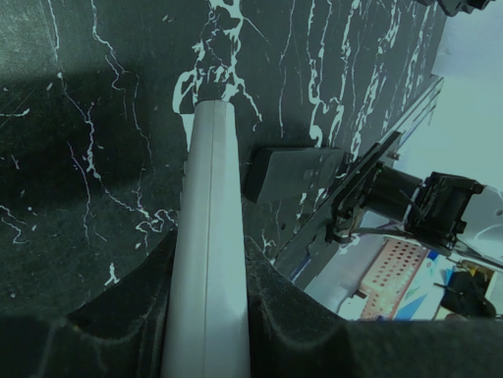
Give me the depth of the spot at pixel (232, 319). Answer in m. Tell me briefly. It's 0.083 meters away.
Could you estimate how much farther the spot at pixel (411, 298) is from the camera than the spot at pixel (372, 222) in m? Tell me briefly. Around 0.274 meters, I think.
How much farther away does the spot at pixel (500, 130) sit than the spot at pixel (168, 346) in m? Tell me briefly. I'd say 0.647 meters.
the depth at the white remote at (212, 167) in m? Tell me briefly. Approximately 0.129 meters.
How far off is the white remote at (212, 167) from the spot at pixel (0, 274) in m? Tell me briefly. My estimate is 0.094 meters.
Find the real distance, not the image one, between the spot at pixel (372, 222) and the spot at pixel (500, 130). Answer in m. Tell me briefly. It's about 0.295 meters.
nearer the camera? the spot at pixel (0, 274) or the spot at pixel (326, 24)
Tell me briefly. Closer: the spot at pixel (0, 274)
